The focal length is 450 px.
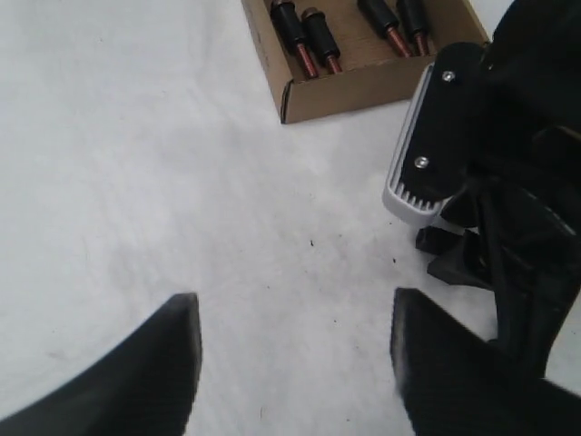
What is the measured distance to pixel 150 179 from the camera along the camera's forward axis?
0.996 feet

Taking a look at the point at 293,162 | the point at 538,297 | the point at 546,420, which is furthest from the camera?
the point at 293,162

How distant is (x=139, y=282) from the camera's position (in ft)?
0.90

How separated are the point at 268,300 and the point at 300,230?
0.168 ft

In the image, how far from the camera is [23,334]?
0.844ft

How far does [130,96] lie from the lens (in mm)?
329

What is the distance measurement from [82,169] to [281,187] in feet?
0.44

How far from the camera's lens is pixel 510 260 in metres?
0.20

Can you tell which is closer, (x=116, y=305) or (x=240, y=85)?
(x=116, y=305)

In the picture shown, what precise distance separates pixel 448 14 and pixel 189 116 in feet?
0.69

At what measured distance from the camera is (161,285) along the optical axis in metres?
0.28

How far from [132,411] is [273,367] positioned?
200 mm

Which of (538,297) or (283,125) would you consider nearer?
(538,297)

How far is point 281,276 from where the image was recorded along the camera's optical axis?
0.29 meters

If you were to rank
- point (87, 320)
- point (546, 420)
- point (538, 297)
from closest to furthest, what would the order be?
point (546, 420)
point (538, 297)
point (87, 320)

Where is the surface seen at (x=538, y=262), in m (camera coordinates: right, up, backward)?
(0.103, -0.027, -0.188)

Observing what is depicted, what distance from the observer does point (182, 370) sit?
10.5cm

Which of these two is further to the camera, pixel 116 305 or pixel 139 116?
pixel 139 116

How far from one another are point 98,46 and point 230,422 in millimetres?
282

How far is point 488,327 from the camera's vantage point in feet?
0.94

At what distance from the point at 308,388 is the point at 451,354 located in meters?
0.20

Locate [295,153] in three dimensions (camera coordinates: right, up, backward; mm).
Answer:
(3, 33, -322)

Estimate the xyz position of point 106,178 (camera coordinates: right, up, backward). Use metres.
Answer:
(-0.123, 0.013, -0.301)
